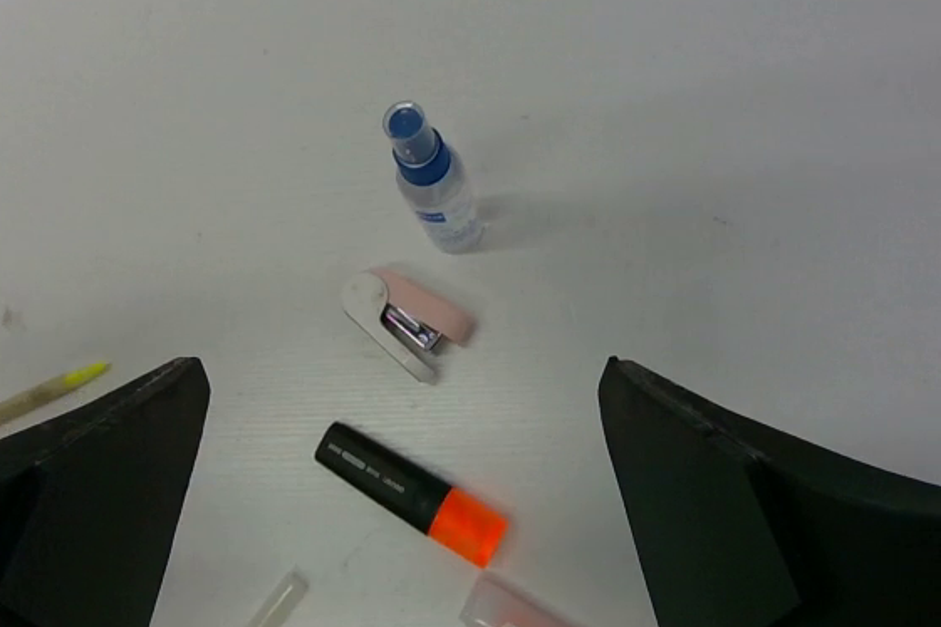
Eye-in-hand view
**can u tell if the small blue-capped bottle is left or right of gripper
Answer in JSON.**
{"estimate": "right"}

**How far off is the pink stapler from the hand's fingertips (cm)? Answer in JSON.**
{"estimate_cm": 20.0}

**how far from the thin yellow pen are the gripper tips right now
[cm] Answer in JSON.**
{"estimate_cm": 35.3}

